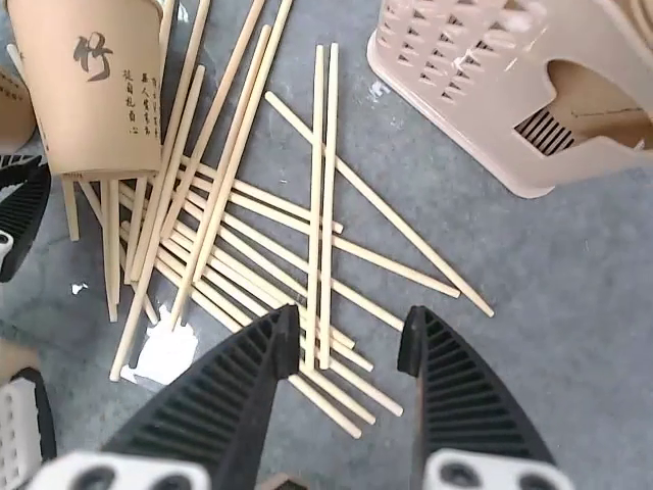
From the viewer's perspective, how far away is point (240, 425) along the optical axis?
8.8 cm

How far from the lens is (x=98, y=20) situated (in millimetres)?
216

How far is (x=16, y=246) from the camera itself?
220mm

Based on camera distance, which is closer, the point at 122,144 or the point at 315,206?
the point at 122,144

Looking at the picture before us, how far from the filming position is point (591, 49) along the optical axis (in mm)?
144

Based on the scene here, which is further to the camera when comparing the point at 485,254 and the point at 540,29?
the point at 485,254

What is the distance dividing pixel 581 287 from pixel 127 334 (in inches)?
10.94

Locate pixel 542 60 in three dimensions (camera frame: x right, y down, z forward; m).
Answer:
(0.074, -0.066, 0.166)

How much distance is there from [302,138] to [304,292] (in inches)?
3.78

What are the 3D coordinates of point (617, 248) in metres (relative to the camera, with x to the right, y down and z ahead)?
(0.175, 0.002, 0.288)

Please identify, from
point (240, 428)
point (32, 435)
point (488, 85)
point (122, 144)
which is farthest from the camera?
point (32, 435)

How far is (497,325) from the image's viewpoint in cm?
28.6

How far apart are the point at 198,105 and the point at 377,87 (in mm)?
112

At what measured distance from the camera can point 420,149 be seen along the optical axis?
288mm

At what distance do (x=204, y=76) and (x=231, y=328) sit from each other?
157 mm

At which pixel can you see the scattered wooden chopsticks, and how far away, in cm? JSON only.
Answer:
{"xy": [325, 204], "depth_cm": 28.0}

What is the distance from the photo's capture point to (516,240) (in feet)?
0.943

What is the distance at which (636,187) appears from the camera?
0.290 metres
